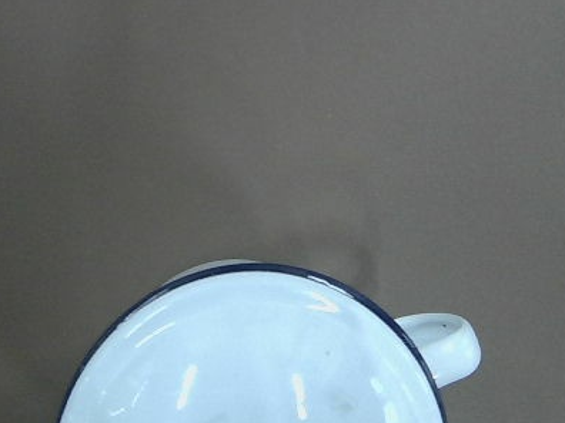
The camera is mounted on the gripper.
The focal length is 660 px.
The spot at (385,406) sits 20 cm from the camera.
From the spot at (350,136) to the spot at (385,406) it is 13 cm.
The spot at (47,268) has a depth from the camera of 28 cm.
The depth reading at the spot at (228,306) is 19 cm.
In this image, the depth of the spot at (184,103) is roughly 28 cm.
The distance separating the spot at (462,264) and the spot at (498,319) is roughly 3 cm.
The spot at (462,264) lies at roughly 30 cm from the camera.
